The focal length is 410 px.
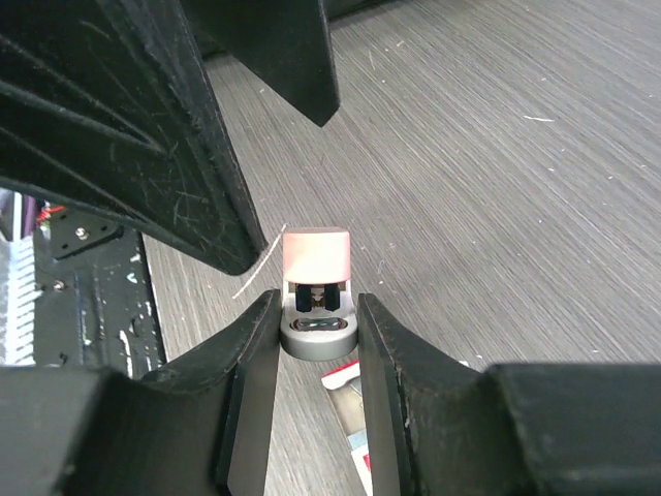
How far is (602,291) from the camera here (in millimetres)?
273

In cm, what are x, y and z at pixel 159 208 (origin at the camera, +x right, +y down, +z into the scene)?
(-3.8, -1.0, 9.2)

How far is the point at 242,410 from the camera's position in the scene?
82 mm

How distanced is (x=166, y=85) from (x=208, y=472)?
6.7 cm

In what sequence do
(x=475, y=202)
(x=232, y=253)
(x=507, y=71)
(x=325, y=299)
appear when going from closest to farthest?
(x=232, y=253) → (x=325, y=299) → (x=475, y=202) → (x=507, y=71)

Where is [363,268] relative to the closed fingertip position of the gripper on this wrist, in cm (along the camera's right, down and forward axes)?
(3.2, -0.6, 16.8)

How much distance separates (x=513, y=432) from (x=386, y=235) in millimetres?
296

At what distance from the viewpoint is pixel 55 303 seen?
0.35m

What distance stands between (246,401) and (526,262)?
266 mm

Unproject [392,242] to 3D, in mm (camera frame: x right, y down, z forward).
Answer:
(54, -8, 325)

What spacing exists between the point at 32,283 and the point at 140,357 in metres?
0.15

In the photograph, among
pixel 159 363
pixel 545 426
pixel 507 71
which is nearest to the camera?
pixel 545 426

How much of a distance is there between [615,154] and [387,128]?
0.19 meters

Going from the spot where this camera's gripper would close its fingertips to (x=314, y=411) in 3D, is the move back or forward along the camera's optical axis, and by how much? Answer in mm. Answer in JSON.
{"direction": "forward", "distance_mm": 119}

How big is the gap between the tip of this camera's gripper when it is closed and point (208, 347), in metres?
0.06

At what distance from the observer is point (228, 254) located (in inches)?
3.90

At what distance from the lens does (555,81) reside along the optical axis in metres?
0.39

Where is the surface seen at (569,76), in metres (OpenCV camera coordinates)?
(0.234, -0.168, 0.383)

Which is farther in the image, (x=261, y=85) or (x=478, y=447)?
(x=261, y=85)

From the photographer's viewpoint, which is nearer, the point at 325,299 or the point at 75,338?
the point at 325,299

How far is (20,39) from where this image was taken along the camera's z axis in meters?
0.07

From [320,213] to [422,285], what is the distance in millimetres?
110

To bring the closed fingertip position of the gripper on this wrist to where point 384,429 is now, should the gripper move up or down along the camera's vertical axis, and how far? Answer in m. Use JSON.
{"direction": "down", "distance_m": 0.021}

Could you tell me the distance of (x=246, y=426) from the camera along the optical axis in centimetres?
8.6

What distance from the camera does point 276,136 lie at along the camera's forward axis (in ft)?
1.37

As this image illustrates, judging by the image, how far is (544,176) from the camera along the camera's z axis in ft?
1.08

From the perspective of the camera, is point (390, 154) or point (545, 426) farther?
point (390, 154)
